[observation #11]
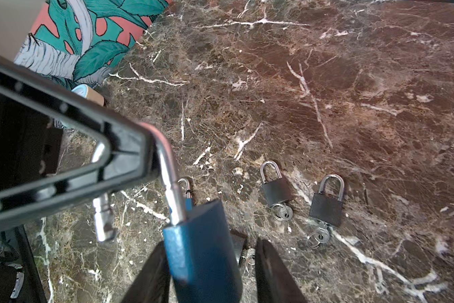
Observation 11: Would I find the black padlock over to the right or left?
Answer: Right
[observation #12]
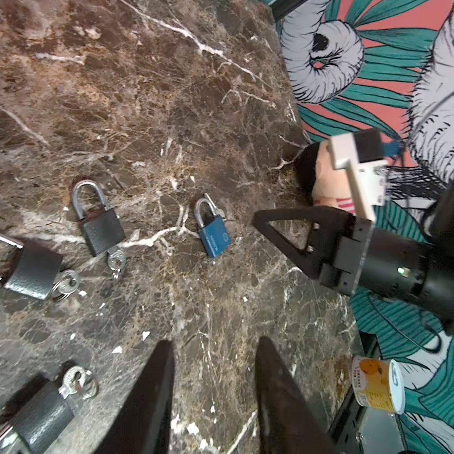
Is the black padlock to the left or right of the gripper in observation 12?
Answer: Left
